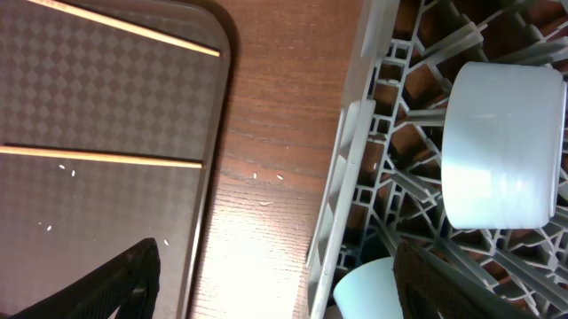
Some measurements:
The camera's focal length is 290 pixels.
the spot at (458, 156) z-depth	160 mm
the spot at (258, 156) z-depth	296 mm
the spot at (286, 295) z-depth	312 mm
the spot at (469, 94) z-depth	162 mm
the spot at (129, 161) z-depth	312 mm
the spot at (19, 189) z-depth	333 mm
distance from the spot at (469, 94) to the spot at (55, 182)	406 mm
